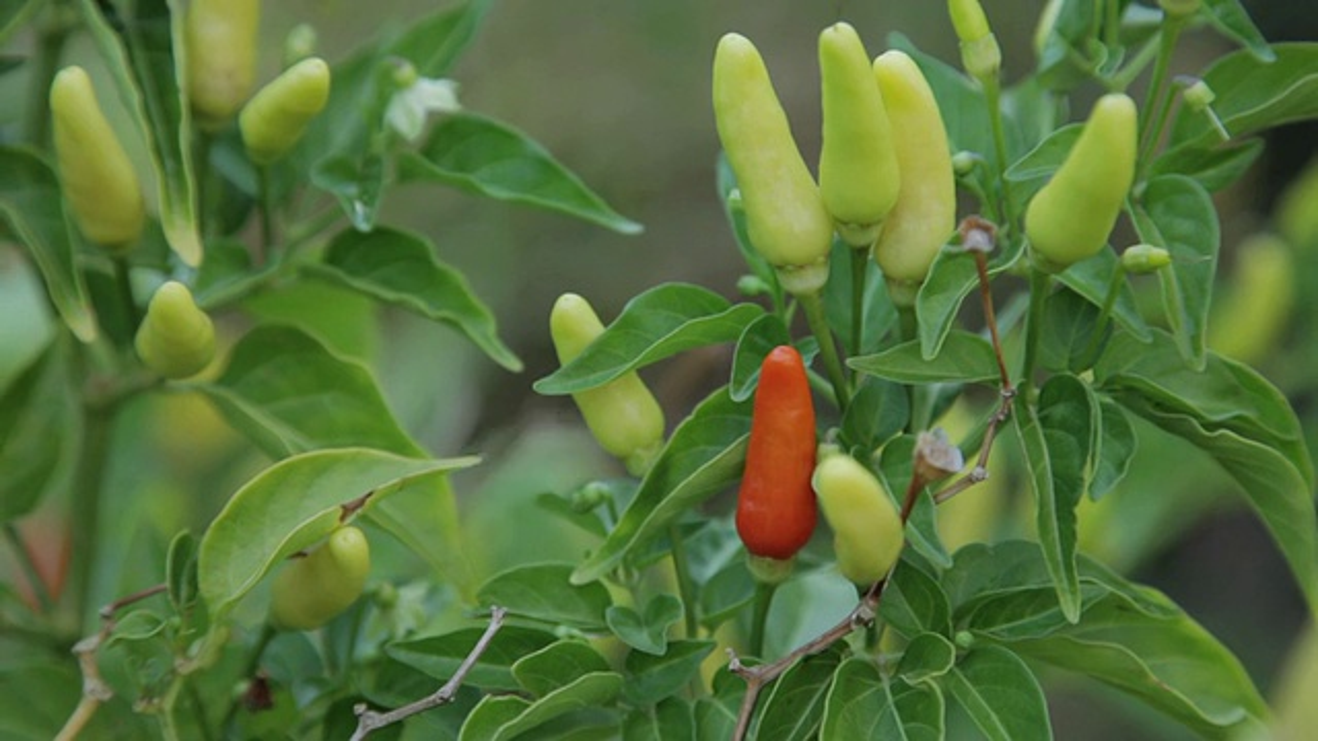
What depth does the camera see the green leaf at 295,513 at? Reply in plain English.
It's 40.5 cm away.
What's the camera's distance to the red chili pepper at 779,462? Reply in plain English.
39.4 cm.
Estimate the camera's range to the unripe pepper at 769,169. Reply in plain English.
It's roughly 39.1 cm from the lens.
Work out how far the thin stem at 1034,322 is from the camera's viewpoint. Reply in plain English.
39.5 cm, roughly.
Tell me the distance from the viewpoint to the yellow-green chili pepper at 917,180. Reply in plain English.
39.4 cm from the camera.
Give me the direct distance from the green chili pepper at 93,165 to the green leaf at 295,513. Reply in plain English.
Approximately 7.0 cm.
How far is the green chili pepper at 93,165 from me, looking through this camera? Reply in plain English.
Maybe 43.1 cm.
